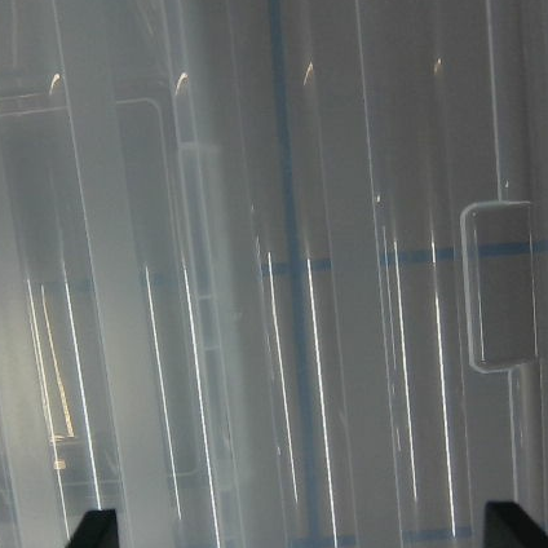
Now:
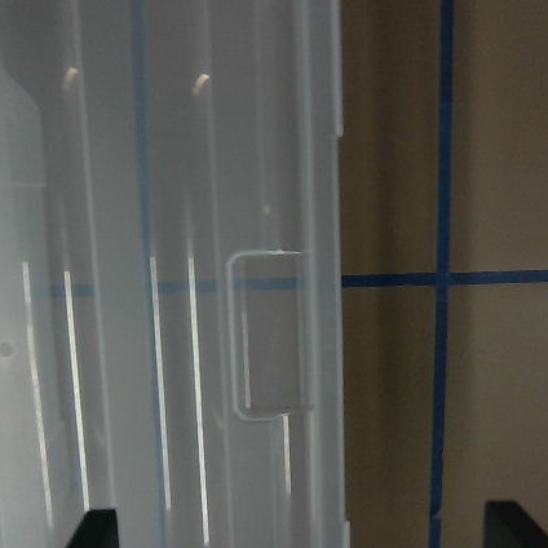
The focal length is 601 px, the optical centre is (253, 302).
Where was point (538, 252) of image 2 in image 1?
out of view
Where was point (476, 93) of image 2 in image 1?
out of view
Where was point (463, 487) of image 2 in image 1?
out of view
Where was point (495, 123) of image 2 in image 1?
out of view
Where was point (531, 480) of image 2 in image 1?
out of view
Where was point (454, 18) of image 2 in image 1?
out of view
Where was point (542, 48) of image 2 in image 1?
out of view
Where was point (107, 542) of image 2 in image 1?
on the gripper
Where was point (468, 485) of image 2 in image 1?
out of view
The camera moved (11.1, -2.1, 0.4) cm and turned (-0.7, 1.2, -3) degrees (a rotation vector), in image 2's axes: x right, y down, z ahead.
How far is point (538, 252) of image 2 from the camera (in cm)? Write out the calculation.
In image 1: out of view, so can't triangulate
Depth by eye ≈ 48.0 cm
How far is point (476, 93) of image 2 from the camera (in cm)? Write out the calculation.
In image 1: out of view, so can't triangulate
Depth by eye ≈ 46.3 cm
